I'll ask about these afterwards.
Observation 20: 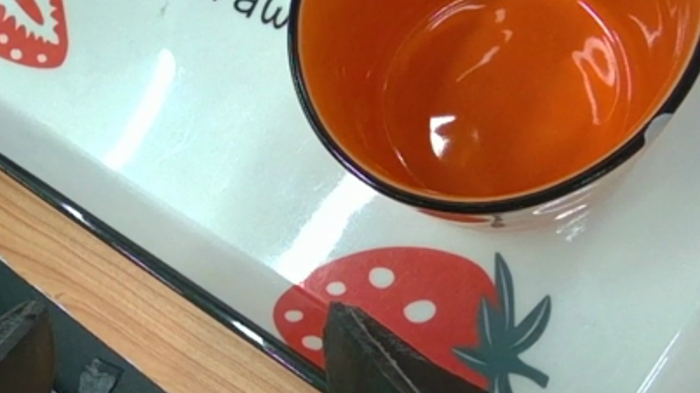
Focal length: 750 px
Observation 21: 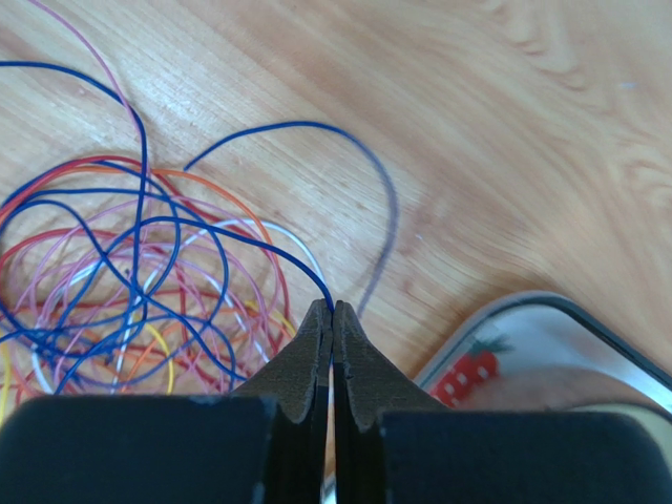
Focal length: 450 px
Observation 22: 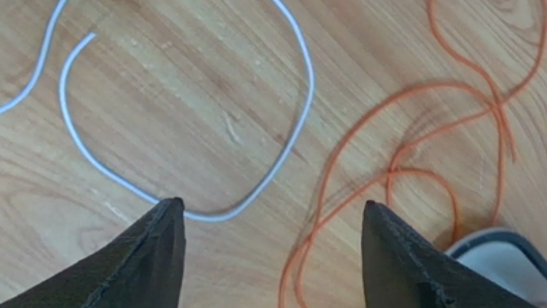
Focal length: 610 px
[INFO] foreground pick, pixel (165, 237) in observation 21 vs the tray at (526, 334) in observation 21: pixel (165, 237) in observation 21
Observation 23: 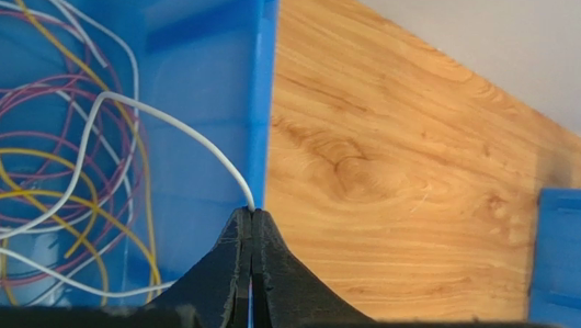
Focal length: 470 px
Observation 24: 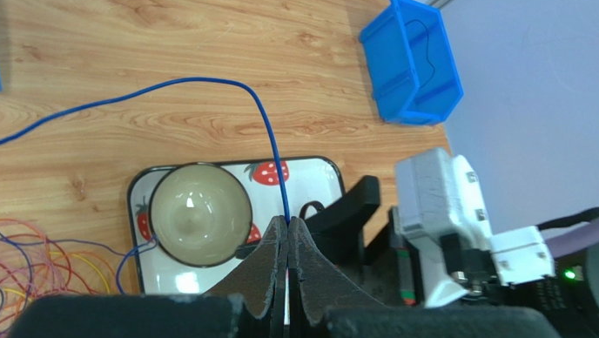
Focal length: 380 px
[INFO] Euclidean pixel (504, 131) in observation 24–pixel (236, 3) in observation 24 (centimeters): 64.5
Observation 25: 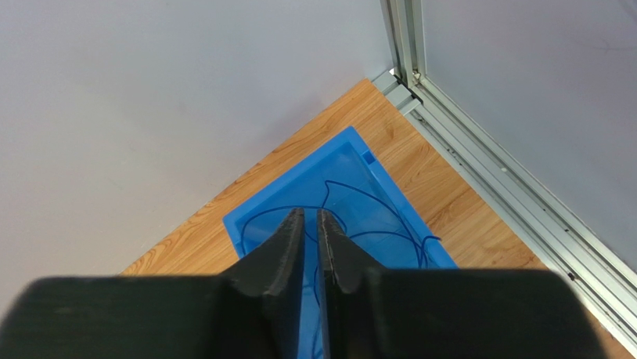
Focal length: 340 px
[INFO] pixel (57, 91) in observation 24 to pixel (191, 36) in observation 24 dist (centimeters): 22.0
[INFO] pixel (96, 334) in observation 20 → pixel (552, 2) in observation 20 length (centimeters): 19.8
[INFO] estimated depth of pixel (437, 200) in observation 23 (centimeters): 53.8
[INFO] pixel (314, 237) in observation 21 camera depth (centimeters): 21.5
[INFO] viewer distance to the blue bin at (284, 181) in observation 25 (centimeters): 31.5
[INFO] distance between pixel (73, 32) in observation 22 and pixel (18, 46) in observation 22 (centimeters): 2.0
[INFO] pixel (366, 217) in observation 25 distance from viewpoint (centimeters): 38.7
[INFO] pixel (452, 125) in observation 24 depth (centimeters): 96.5
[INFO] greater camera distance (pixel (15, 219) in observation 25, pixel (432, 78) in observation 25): pixel (432, 78) in observation 25
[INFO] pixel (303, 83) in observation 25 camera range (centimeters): 39.5
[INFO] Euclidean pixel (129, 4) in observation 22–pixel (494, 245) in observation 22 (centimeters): 22.5
